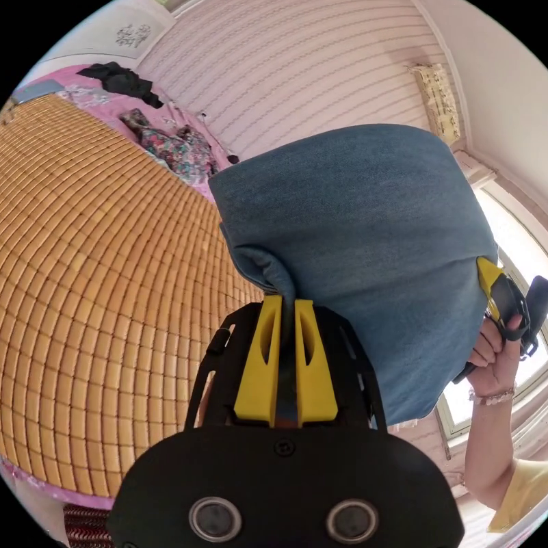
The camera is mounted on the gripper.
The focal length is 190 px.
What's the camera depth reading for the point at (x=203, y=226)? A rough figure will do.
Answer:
approximately 54 cm
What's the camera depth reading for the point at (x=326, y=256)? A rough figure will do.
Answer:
approximately 11 cm
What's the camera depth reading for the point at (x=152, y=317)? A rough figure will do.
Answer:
approximately 27 cm
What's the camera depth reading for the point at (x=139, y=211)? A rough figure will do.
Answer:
approximately 36 cm
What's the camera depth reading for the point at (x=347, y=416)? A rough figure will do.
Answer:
approximately 5 cm
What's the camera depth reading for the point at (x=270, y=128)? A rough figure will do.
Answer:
approximately 133 cm
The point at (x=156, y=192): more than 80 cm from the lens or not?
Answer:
no
